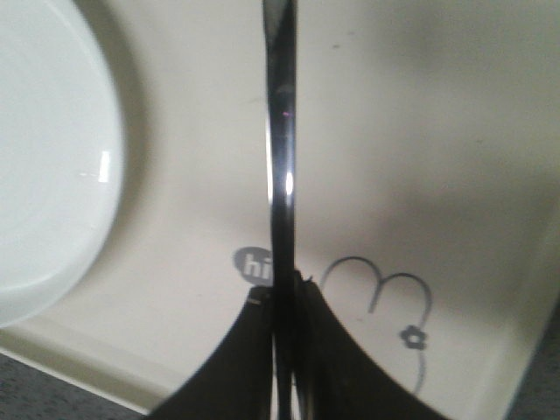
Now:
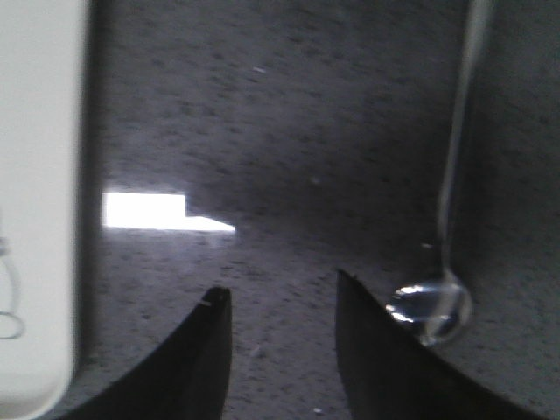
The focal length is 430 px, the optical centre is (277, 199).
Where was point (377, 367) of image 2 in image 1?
on the gripper
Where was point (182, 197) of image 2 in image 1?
out of view
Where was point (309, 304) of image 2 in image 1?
out of view
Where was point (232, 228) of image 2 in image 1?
out of view
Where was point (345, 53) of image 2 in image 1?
out of view
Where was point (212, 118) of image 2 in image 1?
out of view
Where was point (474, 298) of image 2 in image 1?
out of view
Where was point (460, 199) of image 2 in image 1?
out of view
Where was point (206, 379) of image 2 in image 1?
on the gripper
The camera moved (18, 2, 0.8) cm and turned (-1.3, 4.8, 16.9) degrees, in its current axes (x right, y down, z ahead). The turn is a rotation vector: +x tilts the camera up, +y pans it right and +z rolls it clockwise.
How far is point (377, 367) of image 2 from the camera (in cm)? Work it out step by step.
Same point in image 1: it moves with the camera, so can't triangulate
Depth by eye: about 7.8 cm
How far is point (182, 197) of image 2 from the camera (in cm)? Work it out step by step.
Same point in image 1: out of view, so can't triangulate
Depth by eye: about 18.8 cm
